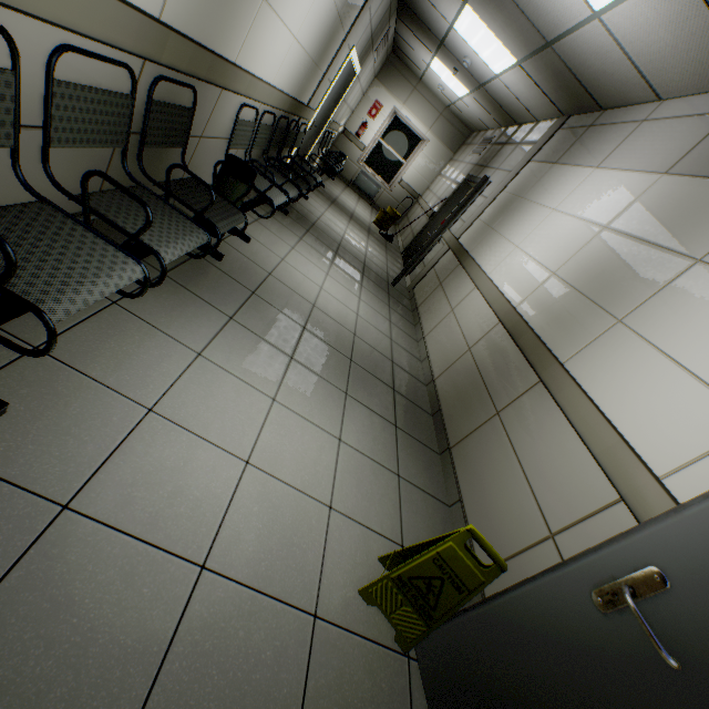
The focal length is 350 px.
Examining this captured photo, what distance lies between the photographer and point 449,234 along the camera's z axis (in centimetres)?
621

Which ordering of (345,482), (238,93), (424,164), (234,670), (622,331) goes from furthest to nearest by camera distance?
(424,164) → (238,93) → (622,331) → (345,482) → (234,670)

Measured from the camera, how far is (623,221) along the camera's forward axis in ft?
9.18

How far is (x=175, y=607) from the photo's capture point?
1165 mm

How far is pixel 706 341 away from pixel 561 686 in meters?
1.71

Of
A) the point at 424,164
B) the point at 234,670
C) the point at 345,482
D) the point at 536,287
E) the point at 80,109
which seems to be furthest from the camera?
the point at 424,164

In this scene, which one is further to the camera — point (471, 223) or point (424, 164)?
point (424, 164)

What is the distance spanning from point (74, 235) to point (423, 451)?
2537mm

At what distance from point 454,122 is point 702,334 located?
10570mm

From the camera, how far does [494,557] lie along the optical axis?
4.64 ft

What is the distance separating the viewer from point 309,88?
15.3ft

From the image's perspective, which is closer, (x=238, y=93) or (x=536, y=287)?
(x=238, y=93)

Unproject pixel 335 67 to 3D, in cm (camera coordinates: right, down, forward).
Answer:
(-27, -405, 499)

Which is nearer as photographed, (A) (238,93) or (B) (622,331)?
(B) (622,331)

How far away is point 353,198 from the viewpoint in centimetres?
1003

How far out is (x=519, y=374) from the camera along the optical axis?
277 cm

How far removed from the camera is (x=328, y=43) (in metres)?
4.20

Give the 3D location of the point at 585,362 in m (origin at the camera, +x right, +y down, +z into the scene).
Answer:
(1.51, 0.05, 2.32)

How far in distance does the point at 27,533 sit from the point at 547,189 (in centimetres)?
515

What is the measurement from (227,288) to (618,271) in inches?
112

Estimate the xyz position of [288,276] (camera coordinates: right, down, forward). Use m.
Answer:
(-0.66, -0.78, 3.55)

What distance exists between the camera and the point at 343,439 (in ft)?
7.62

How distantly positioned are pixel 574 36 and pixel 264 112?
3126 mm
